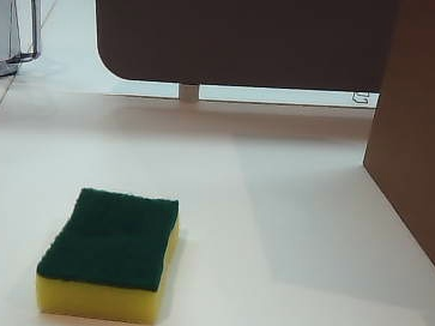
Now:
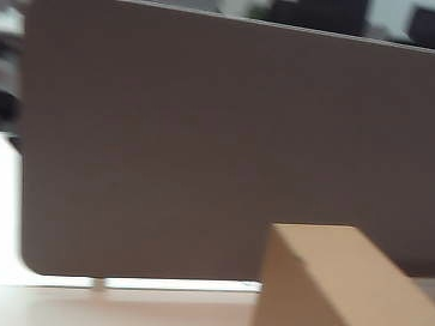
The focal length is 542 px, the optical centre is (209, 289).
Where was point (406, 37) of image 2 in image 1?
out of view
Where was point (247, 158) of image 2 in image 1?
out of view
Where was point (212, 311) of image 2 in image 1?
[320, 123]
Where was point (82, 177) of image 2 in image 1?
out of view
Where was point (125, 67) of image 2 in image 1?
out of view
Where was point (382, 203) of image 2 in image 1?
out of view
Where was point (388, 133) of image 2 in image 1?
out of view
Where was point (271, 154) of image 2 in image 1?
out of view
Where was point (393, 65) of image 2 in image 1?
out of view
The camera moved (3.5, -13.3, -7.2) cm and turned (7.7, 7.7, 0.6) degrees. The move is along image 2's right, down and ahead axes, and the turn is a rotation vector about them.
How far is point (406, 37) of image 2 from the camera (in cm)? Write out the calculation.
Same point in image 1: out of view, so can't triangulate
Depth ~ 294.1 cm
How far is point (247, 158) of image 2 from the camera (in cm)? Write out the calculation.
Same point in image 1: out of view, so can't triangulate
Depth ~ 65.7 cm
